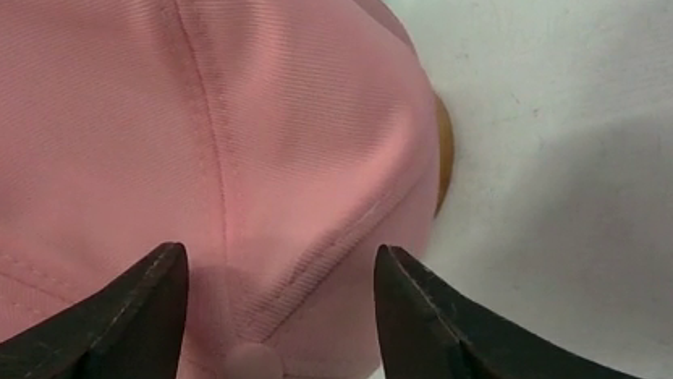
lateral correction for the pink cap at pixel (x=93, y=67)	left
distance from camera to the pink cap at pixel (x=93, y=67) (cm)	15
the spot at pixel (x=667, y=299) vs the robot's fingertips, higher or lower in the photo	lower
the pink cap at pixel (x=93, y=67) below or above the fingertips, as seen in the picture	above
